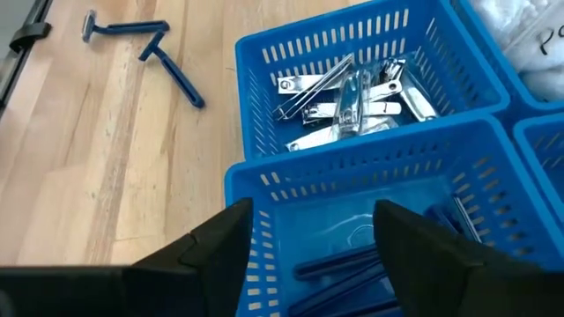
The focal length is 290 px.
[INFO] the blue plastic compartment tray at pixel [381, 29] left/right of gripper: right
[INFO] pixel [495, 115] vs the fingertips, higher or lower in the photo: higher
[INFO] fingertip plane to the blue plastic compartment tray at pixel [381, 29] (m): 0.148
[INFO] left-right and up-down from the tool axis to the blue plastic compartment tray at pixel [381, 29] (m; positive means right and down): 0.066, -0.073
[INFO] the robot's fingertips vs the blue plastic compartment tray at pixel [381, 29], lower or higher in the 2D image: lower
